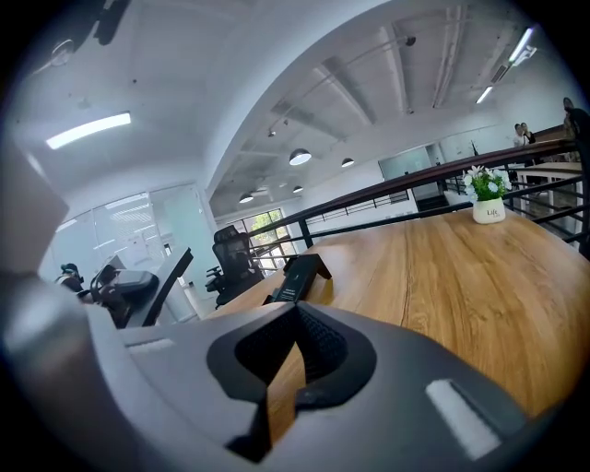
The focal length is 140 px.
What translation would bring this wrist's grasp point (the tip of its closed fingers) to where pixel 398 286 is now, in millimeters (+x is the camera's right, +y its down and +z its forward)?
(238, 66, 159)

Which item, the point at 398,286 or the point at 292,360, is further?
the point at 398,286

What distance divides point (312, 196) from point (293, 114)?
12.438 feet

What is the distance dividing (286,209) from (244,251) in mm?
4553

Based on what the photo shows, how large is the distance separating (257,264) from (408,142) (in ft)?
20.73

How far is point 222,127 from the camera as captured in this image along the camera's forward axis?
1.64 meters

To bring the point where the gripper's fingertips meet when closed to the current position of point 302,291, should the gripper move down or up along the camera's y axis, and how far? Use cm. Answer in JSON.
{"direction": "down", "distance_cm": 8.4}

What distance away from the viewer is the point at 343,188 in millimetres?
5689

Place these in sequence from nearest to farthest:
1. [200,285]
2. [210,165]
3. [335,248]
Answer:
[335,248] → [210,165] → [200,285]

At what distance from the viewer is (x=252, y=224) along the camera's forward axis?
218.41 inches

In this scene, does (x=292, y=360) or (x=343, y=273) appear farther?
(x=343, y=273)

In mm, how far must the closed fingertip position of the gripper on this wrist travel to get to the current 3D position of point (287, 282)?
272

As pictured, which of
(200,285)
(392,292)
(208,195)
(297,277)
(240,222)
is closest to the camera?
(392,292)

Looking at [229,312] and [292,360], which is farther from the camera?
[229,312]

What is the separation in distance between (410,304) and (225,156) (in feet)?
7.91

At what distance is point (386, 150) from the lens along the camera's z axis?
4.37 meters

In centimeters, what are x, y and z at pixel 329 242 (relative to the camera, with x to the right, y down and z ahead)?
(19.3, 5.2, 81.3)

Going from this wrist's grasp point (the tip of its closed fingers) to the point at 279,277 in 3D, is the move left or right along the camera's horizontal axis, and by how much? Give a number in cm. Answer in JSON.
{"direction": "left", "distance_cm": 6.6}

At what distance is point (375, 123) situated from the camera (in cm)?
391.4

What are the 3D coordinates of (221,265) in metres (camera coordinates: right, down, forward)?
(-1.033, 0.438, 1.754)

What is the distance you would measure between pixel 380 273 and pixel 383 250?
15.0 cm

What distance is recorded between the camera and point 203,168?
2.52m

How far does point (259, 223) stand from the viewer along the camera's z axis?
5.67 metres

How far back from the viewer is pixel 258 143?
146.51 inches

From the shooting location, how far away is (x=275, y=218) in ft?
19.42

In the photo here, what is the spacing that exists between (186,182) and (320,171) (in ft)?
16.82

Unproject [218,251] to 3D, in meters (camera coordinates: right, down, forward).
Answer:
(-1.068, 0.235, 1.756)
